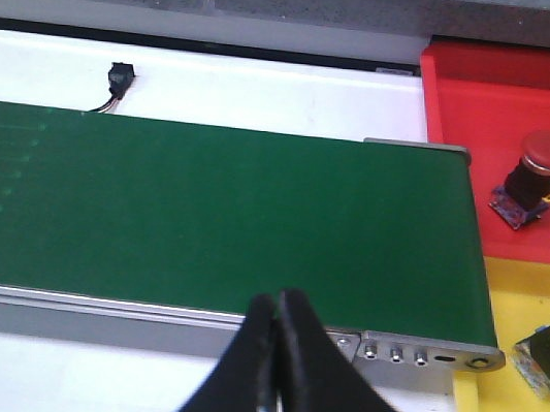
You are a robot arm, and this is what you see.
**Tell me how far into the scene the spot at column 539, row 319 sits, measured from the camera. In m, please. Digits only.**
0.37

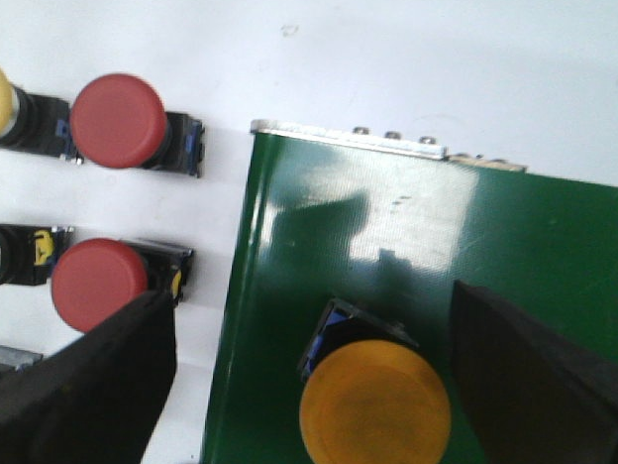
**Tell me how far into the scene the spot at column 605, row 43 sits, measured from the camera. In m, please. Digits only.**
0.26

